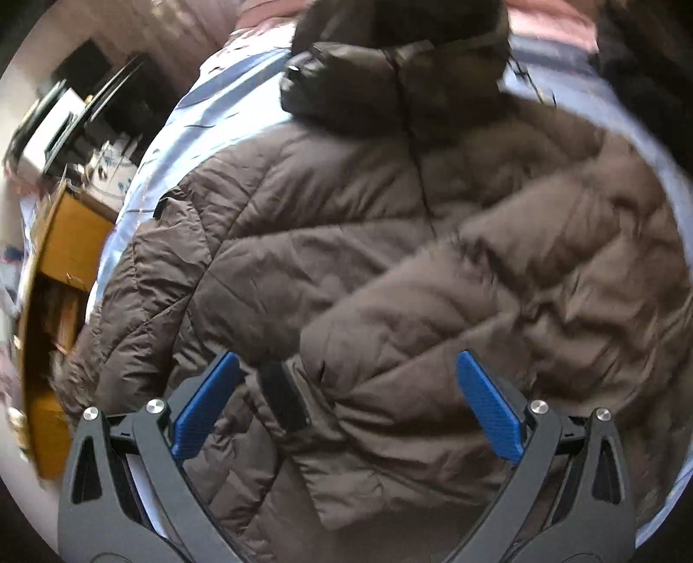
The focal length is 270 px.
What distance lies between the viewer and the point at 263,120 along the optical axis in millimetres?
332

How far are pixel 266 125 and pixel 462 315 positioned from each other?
1.143ft

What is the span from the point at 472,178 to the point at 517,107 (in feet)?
0.44

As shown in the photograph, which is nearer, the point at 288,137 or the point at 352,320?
the point at 352,320

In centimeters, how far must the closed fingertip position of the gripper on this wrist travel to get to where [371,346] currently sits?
2.9

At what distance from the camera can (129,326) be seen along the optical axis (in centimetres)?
19.6

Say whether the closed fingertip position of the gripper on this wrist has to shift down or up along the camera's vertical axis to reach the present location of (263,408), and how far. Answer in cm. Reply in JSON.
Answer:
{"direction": "down", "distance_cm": 6.6}

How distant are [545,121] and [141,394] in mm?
505

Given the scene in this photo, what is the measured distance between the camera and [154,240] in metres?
0.23

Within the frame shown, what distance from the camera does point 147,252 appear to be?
22.7 centimetres

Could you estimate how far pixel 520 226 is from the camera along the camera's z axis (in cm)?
14.1

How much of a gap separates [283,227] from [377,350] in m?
0.13

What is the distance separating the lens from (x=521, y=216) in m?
0.14

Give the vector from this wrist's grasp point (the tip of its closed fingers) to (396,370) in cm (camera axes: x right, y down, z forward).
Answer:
(3.0, 2.2, 1.9)

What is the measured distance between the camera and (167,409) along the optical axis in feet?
0.22

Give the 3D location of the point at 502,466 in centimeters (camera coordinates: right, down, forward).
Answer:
(11.2, 13.7, 12.9)

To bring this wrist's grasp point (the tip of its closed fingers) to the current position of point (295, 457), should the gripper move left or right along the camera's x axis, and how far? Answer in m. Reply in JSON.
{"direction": "left", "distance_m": 0.038}

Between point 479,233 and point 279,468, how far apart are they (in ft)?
0.73

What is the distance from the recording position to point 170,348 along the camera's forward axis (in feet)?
0.66

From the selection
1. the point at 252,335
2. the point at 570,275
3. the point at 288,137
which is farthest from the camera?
the point at 288,137

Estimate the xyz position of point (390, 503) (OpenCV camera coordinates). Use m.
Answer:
(0.032, 0.164, 0.138)

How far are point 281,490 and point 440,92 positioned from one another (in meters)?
0.36

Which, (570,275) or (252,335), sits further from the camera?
(252,335)

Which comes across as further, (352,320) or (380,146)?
(380,146)

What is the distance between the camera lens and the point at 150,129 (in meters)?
1.12

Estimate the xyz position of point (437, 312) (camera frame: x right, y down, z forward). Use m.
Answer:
(0.053, 0.021, 0.148)

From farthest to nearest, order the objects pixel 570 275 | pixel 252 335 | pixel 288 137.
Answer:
1. pixel 288 137
2. pixel 252 335
3. pixel 570 275
